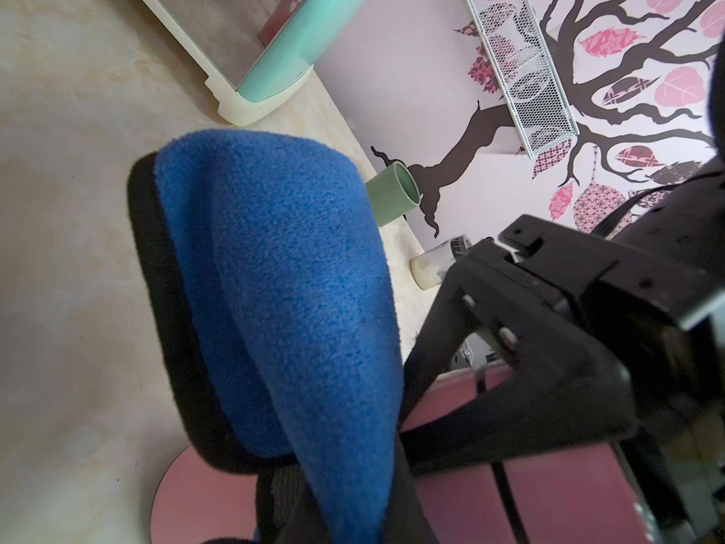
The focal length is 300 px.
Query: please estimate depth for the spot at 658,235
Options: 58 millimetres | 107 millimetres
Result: 107 millimetres
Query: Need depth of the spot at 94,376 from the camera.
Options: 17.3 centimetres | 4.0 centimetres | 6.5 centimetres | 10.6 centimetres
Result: 17.3 centimetres
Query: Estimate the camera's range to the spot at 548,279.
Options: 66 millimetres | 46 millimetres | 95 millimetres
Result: 95 millimetres
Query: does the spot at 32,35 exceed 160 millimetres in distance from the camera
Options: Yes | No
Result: Yes
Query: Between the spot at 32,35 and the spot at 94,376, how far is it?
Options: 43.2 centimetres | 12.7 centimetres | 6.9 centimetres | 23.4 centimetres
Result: 23.4 centimetres
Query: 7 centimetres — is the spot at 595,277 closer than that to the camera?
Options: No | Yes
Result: No
